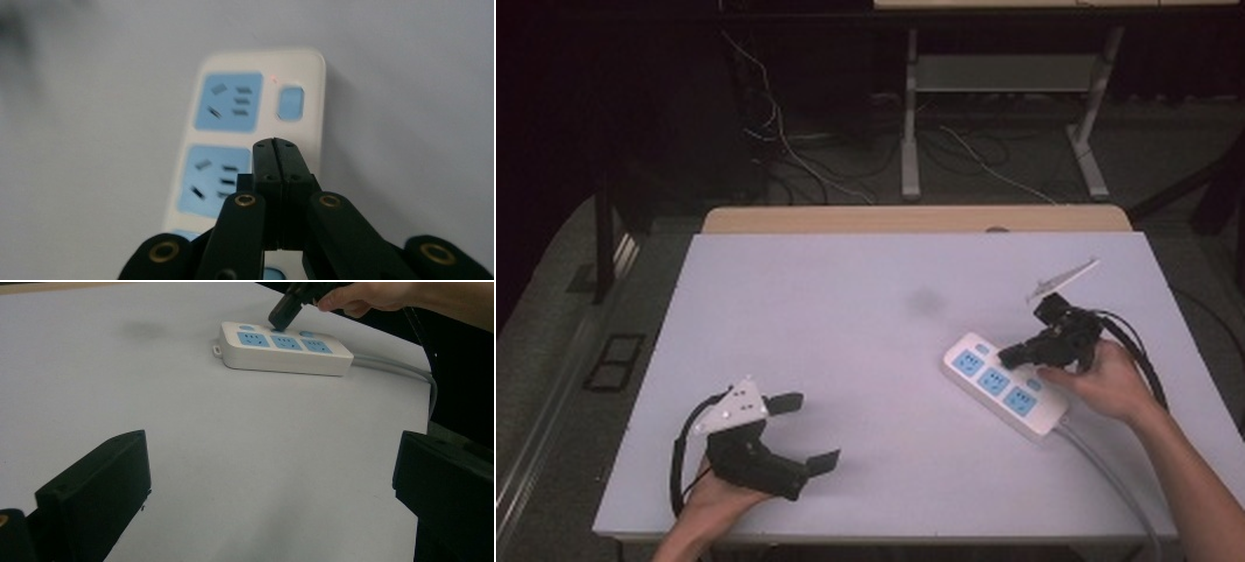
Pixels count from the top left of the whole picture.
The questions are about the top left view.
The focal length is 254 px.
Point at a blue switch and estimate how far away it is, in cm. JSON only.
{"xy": [291, 103], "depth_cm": 12.4}
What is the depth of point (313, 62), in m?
0.128
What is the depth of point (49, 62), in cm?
24.4
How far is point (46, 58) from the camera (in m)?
0.247
